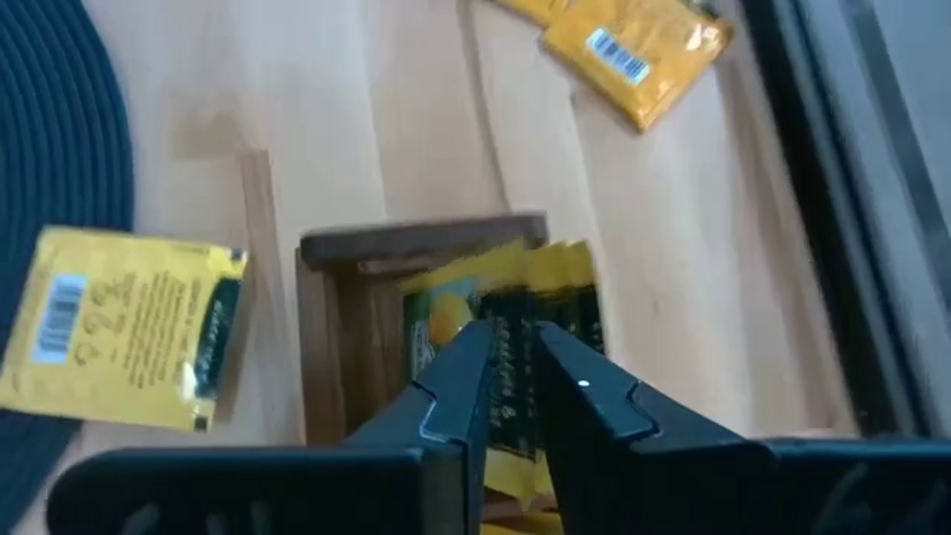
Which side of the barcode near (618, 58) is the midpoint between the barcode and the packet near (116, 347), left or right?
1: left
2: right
1
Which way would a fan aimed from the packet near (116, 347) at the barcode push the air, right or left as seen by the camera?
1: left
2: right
2
